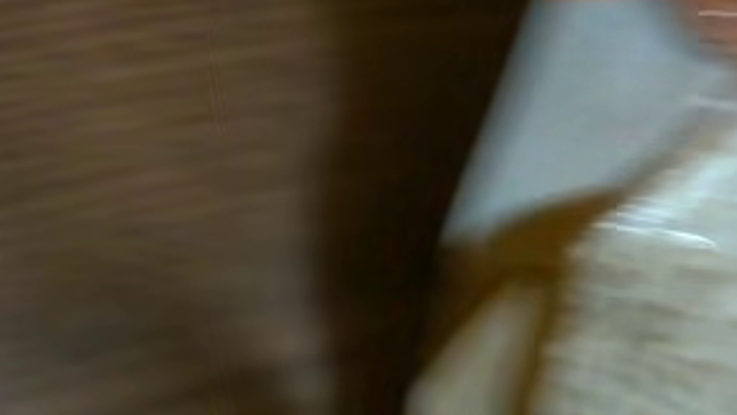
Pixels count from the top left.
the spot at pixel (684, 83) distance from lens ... 10.3 centimeters
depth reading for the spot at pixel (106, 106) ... 8.9 centimeters
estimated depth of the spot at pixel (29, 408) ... 9.3 centimeters
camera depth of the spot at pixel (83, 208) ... 9.0 centimeters
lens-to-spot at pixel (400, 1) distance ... 9.5 centimeters
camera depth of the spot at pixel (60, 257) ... 9.1 centimeters
